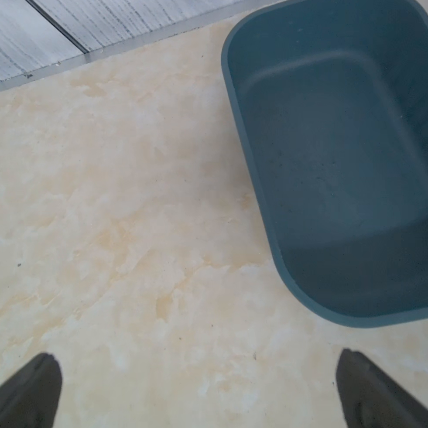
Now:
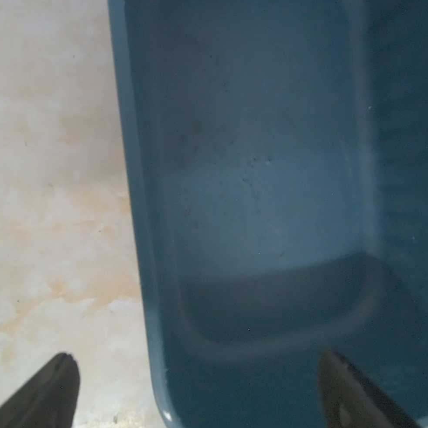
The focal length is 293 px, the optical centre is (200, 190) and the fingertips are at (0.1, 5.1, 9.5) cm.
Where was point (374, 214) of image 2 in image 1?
out of view
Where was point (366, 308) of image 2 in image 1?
out of view
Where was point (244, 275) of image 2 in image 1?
[333, 241]
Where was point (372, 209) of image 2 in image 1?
out of view
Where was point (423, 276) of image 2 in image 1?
out of view
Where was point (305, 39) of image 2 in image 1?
[340, 91]
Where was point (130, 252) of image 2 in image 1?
[249, 233]
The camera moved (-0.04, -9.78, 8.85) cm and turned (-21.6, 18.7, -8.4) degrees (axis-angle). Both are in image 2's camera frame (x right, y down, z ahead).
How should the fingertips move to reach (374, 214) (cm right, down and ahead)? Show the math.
In image 1: out of view, so can't triangulate
Depth by eye ≈ 19.4 cm
Right of the camera ≈ 11.6 cm
Down from the camera ≈ 1.4 cm
Offset = (right, down, depth) - fingertips = (11.6, 1.4, 19.4) - (0.1, 5.1, 9.5) = (11.5, -3.7, 9.9) cm
Between the fingers? no
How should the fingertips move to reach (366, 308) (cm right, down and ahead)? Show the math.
In image 1: out of view, so can't triangulate
Depth by eye ≈ 19.5 cm
Right of the camera ≈ 11.0 cm
Down from the camera ≈ 7.3 cm
Offset = (right, down, depth) - fingertips = (11.0, 7.3, 19.5) - (0.1, 5.1, 9.5) = (10.9, 2.2, 10.0) cm
Between the fingers? no
